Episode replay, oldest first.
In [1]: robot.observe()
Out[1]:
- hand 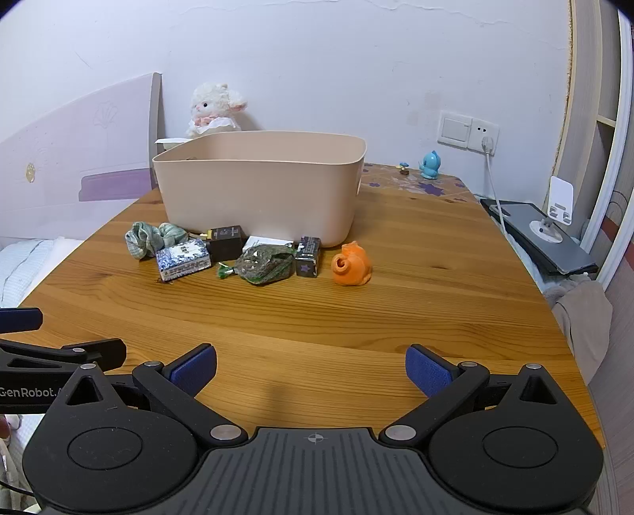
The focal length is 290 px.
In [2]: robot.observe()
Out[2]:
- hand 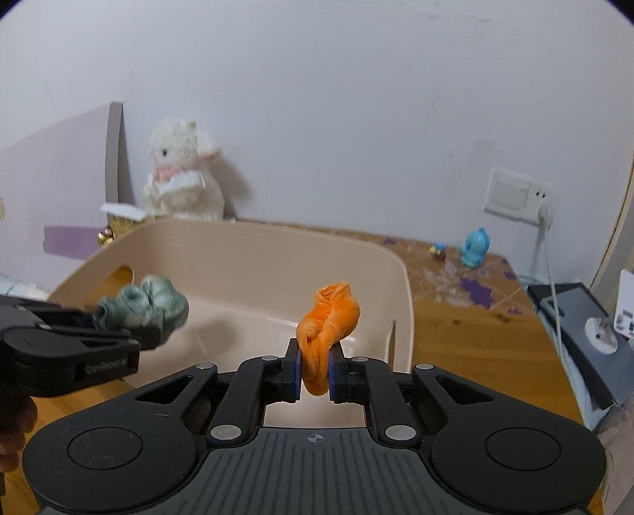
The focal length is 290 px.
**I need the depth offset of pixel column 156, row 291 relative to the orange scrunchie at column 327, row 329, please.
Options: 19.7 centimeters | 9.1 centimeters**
9.1 centimeters

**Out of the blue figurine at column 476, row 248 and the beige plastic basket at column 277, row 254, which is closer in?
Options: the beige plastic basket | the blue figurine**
the beige plastic basket

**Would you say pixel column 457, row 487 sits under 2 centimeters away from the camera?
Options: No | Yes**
No

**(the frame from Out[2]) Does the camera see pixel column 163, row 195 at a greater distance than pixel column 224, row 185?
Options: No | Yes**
No

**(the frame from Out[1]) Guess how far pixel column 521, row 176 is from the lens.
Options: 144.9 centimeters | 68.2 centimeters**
68.2 centimeters

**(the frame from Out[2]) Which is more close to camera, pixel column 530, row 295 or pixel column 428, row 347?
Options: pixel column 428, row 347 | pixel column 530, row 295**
pixel column 428, row 347

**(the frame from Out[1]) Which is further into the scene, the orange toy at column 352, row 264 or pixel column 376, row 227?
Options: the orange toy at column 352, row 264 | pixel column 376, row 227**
pixel column 376, row 227

